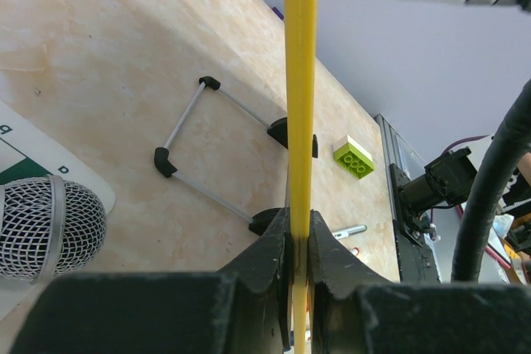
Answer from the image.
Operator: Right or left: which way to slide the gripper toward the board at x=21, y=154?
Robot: left
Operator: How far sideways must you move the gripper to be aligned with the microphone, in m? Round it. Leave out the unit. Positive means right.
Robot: -0.11
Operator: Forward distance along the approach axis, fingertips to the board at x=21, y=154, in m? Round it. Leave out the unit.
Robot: 0.05
